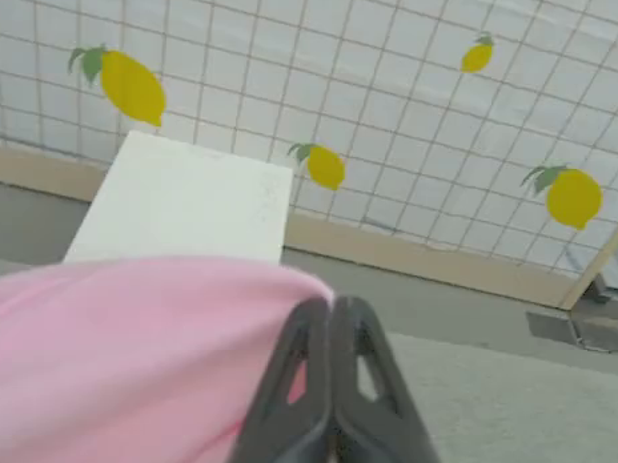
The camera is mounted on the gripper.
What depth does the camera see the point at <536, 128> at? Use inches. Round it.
Depth: 32 inches.
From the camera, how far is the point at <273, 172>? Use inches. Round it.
Roughly 33 inches.
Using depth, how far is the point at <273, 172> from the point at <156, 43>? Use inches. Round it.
Around 8 inches.
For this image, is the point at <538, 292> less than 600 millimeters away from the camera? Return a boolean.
False
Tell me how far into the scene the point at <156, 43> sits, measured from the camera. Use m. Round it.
It's about 0.76 meters away.
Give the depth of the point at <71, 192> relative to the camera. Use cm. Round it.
Its depth is about 90 centimeters.
